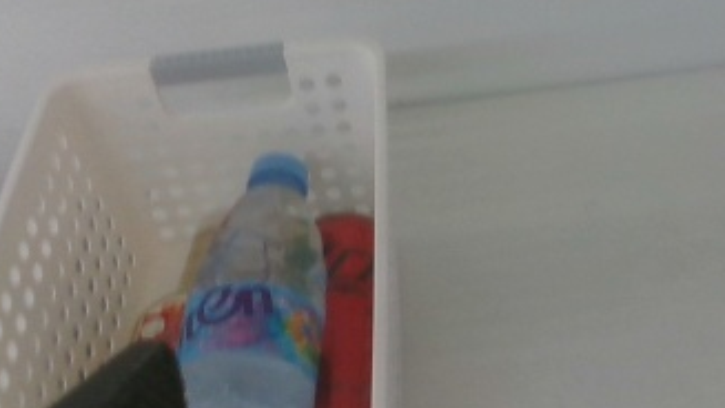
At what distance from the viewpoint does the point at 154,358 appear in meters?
0.113

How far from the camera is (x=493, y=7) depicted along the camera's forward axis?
0.666 meters

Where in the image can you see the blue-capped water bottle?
(251,340)

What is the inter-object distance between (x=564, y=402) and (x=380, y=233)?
0.545 ft

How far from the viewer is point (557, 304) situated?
1.901ft

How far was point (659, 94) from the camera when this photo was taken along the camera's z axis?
692 millimetres

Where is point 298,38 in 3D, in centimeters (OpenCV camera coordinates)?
(-4.3, -11.2, 68.0)

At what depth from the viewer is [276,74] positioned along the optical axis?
54.1 centimetres

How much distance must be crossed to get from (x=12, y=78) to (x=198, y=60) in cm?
20.6

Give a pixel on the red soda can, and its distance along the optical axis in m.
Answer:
(342, 327), 0.498 m

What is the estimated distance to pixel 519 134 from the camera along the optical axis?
2.253 ft

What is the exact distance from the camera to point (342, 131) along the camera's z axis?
1.893 ft

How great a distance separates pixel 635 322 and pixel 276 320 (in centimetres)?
21.6

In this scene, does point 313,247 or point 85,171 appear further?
point 85,171

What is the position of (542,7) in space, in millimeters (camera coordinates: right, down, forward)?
(122, -134, 670)

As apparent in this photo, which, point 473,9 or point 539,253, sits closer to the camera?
point 539,253

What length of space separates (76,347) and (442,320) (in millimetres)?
198

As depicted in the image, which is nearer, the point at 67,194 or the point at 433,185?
the point at 67,194

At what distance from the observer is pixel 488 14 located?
0.670 meters
